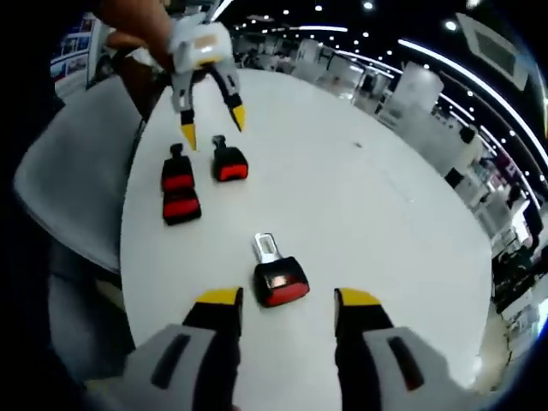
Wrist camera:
Question: Range to the point at (128,205)?
Answer: Roughly 8.5 in from the viewpoint.

Question: Taking depth into account, what's the distance between the point at (148,289) and the point at (128,205)?
Answer: Roughly 5.8 in in a straight line.

Question: Which has the lower depth value, the point at (368,220) or the point at (148,289)?
Answer: Going with the point at (148,289).

Question: From the camera, how far is the point at (211,284)?
Answer: About 7.2 in from the camera.

Question: The point at (287,179) closer than 20 in to the lens? (yes/no)
Answer: yes

Question: In the actual world, the point at (287,179) is how far from the point at (368,220)?
Answer: ~6.8 in

Question: Which is the far one, the point at (163,247) or the point at (146,178)?
Answer: The point at (146,178) is farther.

Question: Taking depth into account, what's the distance between the point at (163,247) and the point at (211,284)?
Answer: They're about 3.2 in apart.

